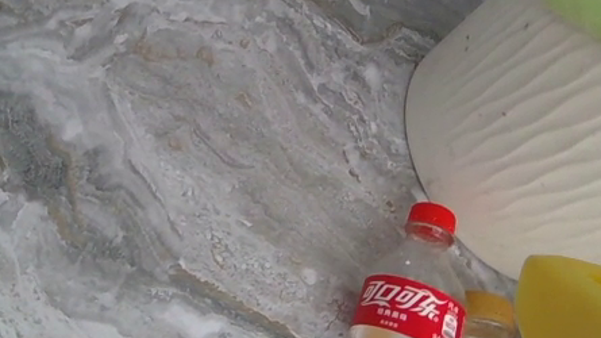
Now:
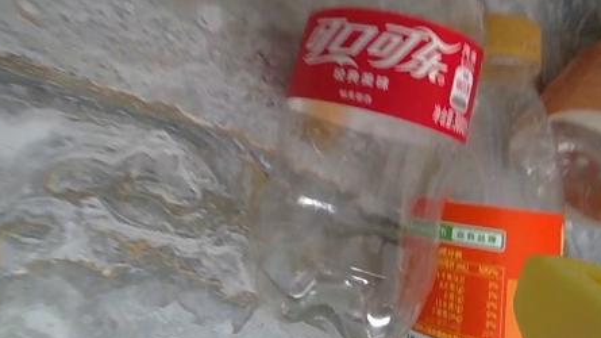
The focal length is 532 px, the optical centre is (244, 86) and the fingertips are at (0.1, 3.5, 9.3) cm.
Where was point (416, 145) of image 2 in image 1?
out of view
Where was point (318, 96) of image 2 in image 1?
[368, 323]
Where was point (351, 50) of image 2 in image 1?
[386, 298]
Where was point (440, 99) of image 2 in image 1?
[436, 330]
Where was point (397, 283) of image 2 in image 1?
out of view
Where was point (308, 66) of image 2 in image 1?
[363, 307]
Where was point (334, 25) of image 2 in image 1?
[378, 284]
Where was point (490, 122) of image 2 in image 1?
out of view
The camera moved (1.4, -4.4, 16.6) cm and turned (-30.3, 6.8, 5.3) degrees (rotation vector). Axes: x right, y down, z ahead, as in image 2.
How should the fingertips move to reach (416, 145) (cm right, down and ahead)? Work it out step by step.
Match in image 1: out of view, so can't triangulate
Estimated depth ≈ 16.3 cm
Right of the camera = (x - centre x) · depth / focal length = (416 - 244) · 16.3 / 532 = 5.3 cm
Down from the camera = (y - centre y) · depth / focal length = (145 - 86) · 16.3 / 532 = 1.8 cm
Offset = (right, down, depth) - fingertips = (5.3, 1.8, 16.3) - (0.1, 3.5, 9.3) = (5.2, -1.7, 7.0) cm
Would closing now pinch that exact spot? no
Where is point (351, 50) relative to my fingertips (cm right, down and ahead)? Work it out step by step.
Match in image 1: (386, 298)
Lens distortion: too large to triangulate
Estimated depth ≈ 16.1 cm
Right of the camera = (x - centre x) · depth / focal length = (351 - 244) · 16.1 / 532 = 3.2 cm
Down from the camera = (y - centre y) · depth / focal length = (50 - 86) · 16.1 / 532 = -1.1 cm
Offset = (right, down, depth) - fingertips = (3.2, -1.1, 16.1) - (0.1, 3.5, 9.3) = (3.1, -4.6, 6.8) cm
Would closing now pinch that exact spot? no
